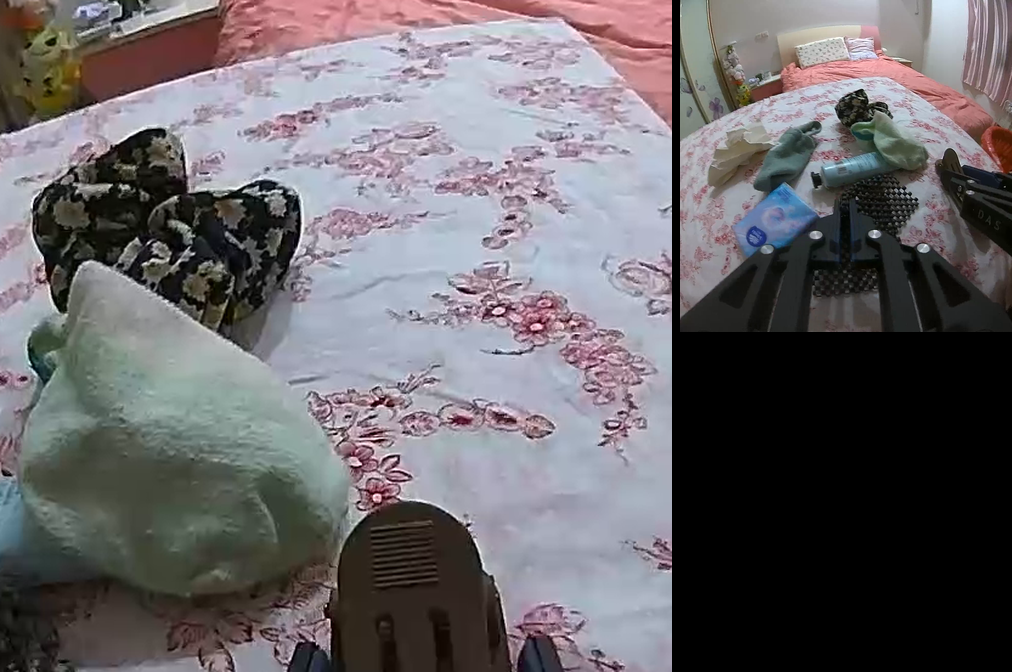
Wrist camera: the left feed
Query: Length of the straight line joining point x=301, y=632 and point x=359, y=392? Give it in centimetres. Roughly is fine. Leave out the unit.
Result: 6
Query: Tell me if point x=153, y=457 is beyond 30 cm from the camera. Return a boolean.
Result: false
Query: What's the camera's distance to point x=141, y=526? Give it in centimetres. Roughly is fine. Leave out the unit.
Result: 14
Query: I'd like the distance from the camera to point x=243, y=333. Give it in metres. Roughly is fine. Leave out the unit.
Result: 0.21
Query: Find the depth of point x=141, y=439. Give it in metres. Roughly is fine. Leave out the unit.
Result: 0.14
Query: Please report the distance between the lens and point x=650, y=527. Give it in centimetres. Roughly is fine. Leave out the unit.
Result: 13
